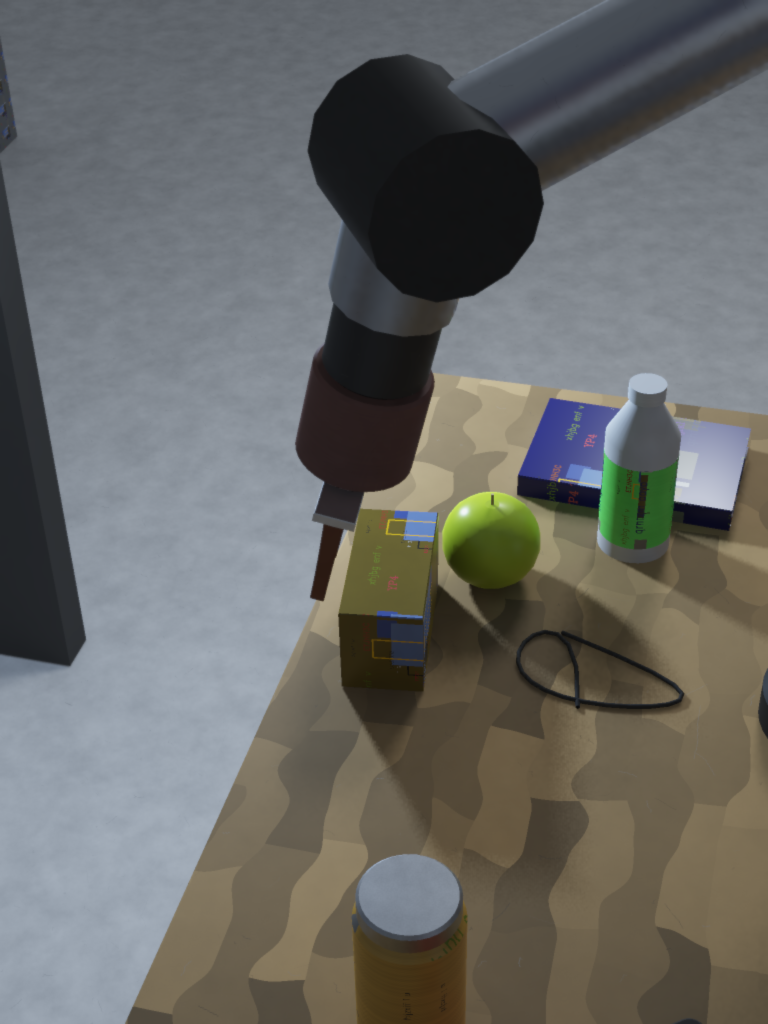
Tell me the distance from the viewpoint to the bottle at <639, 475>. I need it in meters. 1.29
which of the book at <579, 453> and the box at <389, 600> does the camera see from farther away book
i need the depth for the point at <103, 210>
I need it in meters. 3.93
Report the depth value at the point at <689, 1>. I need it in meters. 0.75
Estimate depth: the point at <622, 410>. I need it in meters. 1.29
